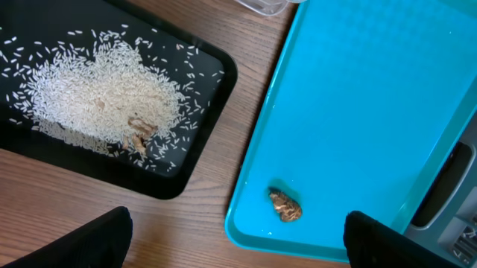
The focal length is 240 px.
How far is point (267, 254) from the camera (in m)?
0.391
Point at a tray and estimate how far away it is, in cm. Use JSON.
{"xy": [368, 110], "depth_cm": 33.3}
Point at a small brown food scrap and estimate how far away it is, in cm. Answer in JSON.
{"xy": [287, 208], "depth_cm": 33.0}
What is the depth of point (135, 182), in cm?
29.7
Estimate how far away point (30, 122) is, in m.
0.271
